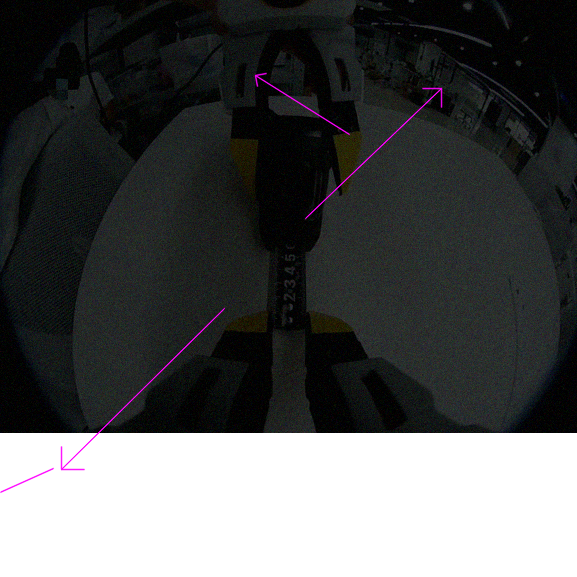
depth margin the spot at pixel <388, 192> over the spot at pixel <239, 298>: 7cm
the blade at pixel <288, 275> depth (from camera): 13cm
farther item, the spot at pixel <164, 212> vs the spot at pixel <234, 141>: the spot at pixel <164, 212>
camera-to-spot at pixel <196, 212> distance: 18cm
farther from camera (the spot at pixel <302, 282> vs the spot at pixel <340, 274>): the spot at pixel <340, 274>
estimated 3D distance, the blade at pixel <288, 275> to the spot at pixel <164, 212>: 15cm
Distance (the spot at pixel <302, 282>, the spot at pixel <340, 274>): 4cm
